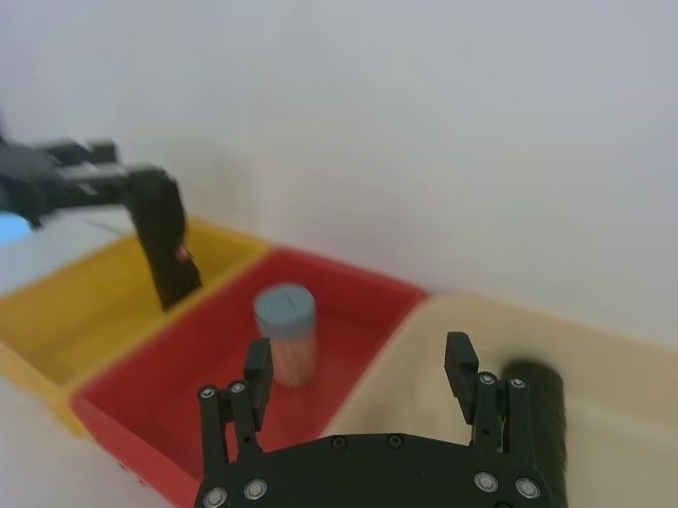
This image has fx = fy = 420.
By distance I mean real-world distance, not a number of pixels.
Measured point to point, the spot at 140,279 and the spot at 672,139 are 0.458 m apart.
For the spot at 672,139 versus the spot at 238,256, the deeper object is the spot at 238,256.
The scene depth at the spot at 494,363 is 0.301 m.
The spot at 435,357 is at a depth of 0.312 m.
